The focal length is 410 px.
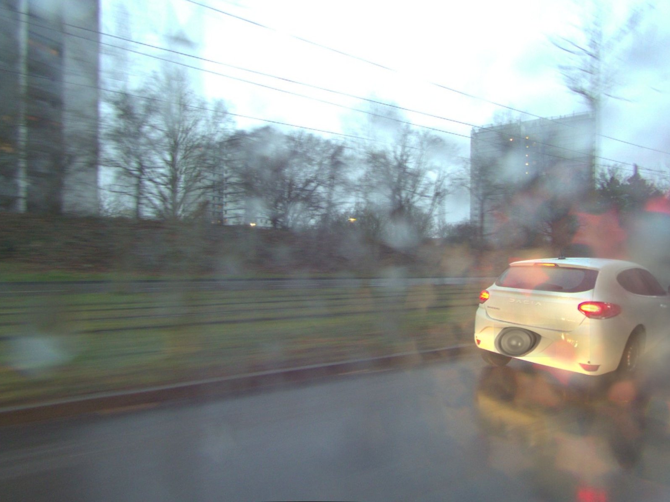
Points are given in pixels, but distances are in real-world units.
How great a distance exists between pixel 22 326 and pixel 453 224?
42.0 m

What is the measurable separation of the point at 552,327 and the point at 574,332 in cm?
19

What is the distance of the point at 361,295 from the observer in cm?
1317

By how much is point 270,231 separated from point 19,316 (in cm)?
2419

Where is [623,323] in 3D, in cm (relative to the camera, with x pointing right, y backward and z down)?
(310, -461, 75)

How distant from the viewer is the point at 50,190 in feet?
81.9

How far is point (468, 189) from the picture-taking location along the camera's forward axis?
130 feet

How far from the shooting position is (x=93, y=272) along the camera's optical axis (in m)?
20.3

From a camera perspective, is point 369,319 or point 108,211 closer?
point 369,319

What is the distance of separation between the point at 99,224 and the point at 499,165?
2429 centimetres

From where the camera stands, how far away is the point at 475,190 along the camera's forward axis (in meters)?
39.9

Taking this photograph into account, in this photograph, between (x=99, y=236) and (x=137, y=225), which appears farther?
(x=137, y=225)

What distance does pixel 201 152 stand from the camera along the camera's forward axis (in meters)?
5.15

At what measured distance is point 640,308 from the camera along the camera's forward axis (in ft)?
15.7

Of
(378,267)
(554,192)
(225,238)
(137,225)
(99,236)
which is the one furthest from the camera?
(554,192)

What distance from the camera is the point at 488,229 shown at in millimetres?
39444

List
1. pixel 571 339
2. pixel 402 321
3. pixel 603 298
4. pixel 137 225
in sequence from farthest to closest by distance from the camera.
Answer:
1. pixel 137 225
2. pixel 402 321
3. pixel 603 298
4. pixel 571 339

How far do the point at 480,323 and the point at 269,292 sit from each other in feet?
32.7

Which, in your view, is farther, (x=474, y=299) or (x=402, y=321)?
(x=402, y=321)

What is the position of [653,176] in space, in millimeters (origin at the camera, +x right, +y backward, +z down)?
(25739, -34948, -5771)

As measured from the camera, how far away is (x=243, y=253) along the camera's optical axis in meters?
27.3

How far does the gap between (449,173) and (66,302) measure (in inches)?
1357

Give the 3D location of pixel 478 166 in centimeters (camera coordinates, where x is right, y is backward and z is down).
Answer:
(818, -2416, -466)
